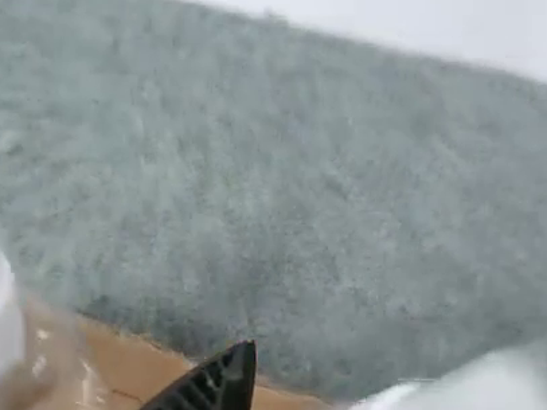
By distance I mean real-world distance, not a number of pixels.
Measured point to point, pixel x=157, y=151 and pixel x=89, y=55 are 3.1 in apart.
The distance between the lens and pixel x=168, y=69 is 13.8 in.
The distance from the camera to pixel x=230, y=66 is 13.9 in.
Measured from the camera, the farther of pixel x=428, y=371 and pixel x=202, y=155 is pixel x=202, y=155.
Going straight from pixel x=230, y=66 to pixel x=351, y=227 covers 4.8 in.
